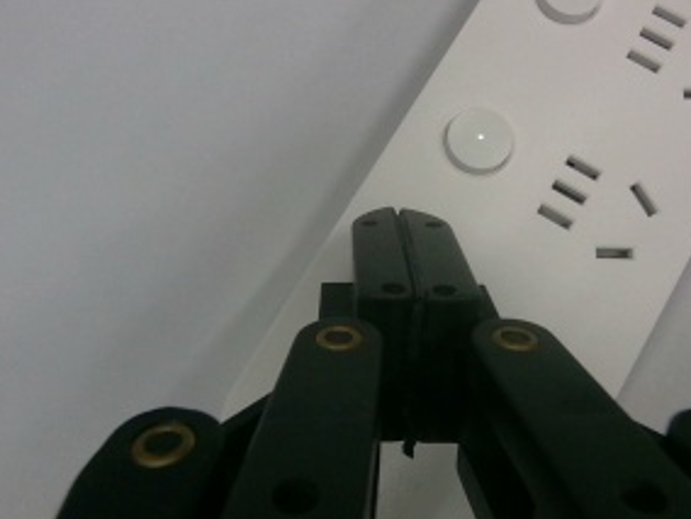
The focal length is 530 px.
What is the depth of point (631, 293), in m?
0.109
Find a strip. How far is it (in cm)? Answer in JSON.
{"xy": [626, 144], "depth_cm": 11.4}
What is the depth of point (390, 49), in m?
0.153
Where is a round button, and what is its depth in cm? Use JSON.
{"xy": [480, 140], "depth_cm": 11.4}
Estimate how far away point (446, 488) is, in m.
0.097
